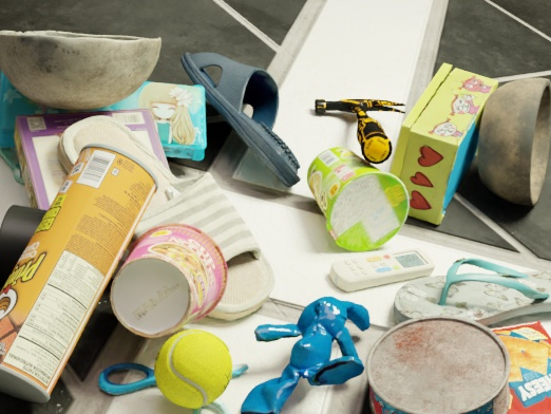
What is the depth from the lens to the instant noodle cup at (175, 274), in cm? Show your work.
Edge pixels: (111, 282), (226, 282)
Real size parallel to the image plane ≈ 10.3 cm
Size in the image = 226 − 111 = 115 px
Focal length ≈ 970 px
Distance from the camera = focal length × real size ÷ size in the image = 970 × 10.3 ÷ 115 = 86.9 cm
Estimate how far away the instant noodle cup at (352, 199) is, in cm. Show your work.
Edge pixels: (348, 149), (348, 251)
Real size parallel to the image plane ≈ 11.7 cm
Size in the image = 251 − 149 = 102 px
Distance from the camera = focal length × real size ÷ size in the image = 970 × 11.7 ÷ 102 = 111.3 cm
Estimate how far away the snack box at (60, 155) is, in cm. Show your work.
Edge pixels: (19, 163), (164, 154)
Real size parallel to the image plane ≈ 15.3 cm
Size in the image = √((164 − 19)² + (163 − 154)²) = 145 px
Distance from the camera = focal length × real size ÷ size in the image = 970 × 15.3 ÷ 145 = 102.4 cm
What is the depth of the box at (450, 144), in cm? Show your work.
Edge pixels: (462, 69), (410, 216)
Real size parallel to the image plane ≈ 19.8 cm
Size in the image = √((462 − 410)² + (216 − 69)²) = 156 px
Distance from the camera = focal length × real size ÷ size in the image = 970 × 19.8 ÷ 156 = 123.1 cm
